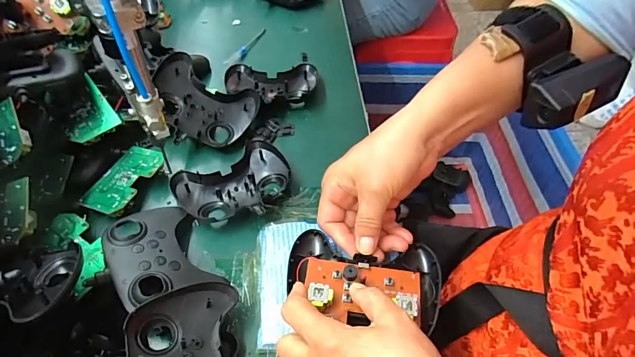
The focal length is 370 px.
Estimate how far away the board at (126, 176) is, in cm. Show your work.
Endpoints: (156, 149), (95, 211)
True span ≈ 9.2 cm
Span in the image = √((156 − 95)² + (211 − 149)²) = 87 px
Distance = focal length × true span ÷ span in the image = 370 × 9.2 ÷ 87 = 39.1 cm
